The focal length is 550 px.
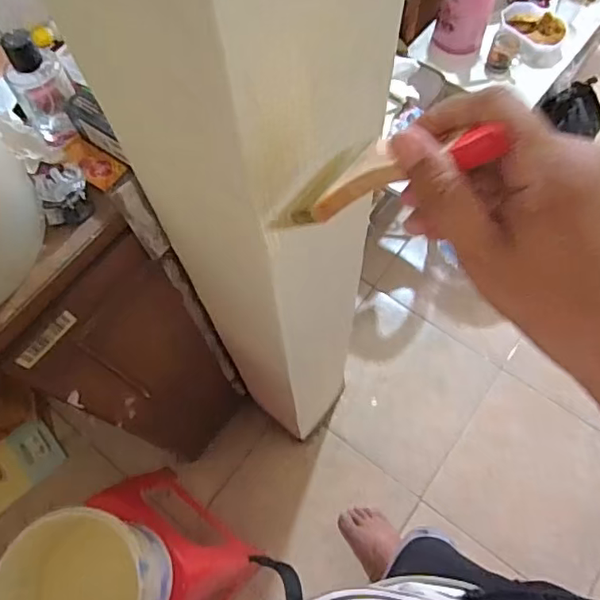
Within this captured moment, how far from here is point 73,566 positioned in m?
0.85

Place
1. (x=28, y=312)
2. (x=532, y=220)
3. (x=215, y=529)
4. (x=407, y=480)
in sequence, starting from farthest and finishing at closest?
1. (x=407, y=480)
2. (x=215, y=529)
3. (x=28, y=312)
4. (x=532, y=220)

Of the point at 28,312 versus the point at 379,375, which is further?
the point at 379,375

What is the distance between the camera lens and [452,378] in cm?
139.1

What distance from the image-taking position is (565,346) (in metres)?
0.25

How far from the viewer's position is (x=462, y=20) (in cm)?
136.5

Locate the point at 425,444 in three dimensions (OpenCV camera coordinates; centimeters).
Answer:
(31.0, 35.6, 140.1)

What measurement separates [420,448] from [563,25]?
1.18 metres

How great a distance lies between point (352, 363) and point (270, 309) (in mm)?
274

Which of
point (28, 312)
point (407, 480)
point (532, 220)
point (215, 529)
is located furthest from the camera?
point (407, 480)

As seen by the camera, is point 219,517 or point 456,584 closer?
point 456,584

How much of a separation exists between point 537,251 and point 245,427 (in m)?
1.28

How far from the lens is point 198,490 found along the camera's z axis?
4.765ft

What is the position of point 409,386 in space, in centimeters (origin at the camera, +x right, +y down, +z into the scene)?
(27.3, 21.5, 141.2)

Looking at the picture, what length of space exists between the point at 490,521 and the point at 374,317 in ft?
1.84

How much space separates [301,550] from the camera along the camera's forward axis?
4.305 ft

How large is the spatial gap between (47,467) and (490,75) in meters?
1.53

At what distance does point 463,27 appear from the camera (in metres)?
1.38

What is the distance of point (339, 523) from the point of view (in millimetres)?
1323

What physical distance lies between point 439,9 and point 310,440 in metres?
1.19

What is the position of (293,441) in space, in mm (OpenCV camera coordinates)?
(-20, 348, 1375)

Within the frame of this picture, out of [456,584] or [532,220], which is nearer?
[532,220]

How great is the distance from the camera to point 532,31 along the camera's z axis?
1.47m
